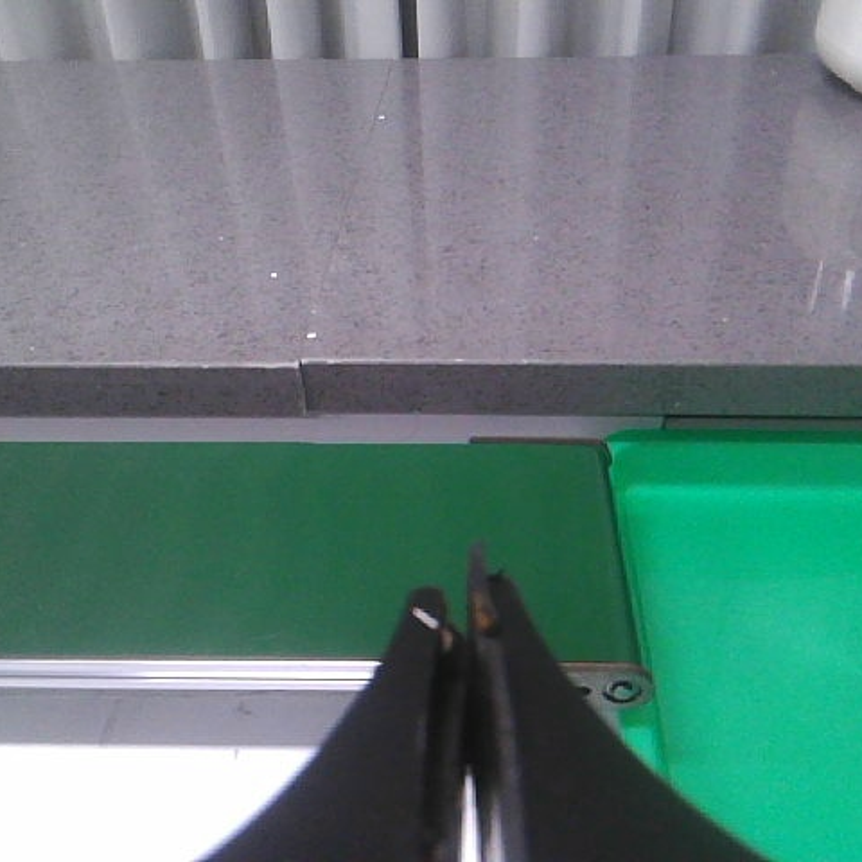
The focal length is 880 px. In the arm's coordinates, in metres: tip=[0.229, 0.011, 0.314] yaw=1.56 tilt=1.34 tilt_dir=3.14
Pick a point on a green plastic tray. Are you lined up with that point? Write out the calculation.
Green plastic tray: pixel (830, 584)
Where the gripper would land if lowered straight down: below the image
Offset right in the image ~ 0.199 m
Offset up in the image ~ 0.284 m
Image right, in the arm's axes = (cos(yaw), sin(yaw)) = (cos(1.56), sin(1.56)) = (0.011, 1.000)
Image up, in the arm's axes = (-sin(yaw), cos(yaw)) = (-1.000, 0.011)
Move = offset right * image right + offset up * image up = 0.199 * (0.011, 1.000) + 0.284 * (-1.000, 0.011) = (-0.282, 0.202) m
Target = tip + move = (0.229, 0.011) + (-0.282, 0.202) = (-0.053, 0.213) m
Distance to move = sqrt((-0.282)**2 + 0.202**2) = 0.347 m
Lined up (within 0.02 m)? 0.347 >= 0.02, so no
